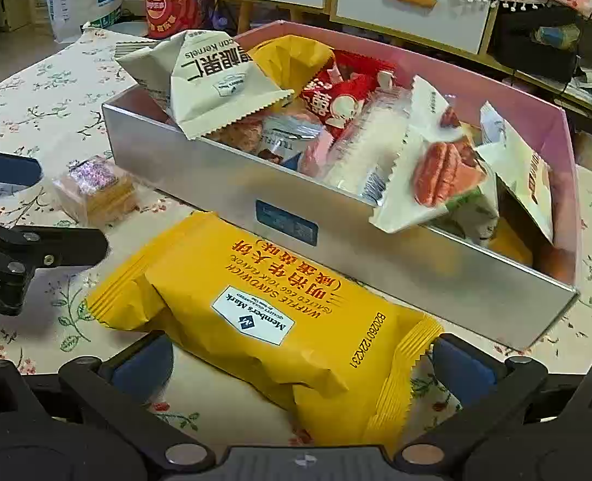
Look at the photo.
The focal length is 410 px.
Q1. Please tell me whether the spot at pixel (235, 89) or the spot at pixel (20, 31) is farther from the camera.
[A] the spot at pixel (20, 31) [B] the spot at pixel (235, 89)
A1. [A]

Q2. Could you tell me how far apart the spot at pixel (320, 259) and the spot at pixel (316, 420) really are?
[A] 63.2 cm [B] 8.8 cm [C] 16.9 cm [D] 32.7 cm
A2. [B]

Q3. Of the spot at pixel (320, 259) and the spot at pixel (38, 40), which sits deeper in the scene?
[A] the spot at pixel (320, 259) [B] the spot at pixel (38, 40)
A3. [B]

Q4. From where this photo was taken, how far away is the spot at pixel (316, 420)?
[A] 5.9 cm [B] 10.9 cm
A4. [B]

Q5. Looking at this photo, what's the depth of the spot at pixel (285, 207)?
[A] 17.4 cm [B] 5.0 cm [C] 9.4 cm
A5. [A]

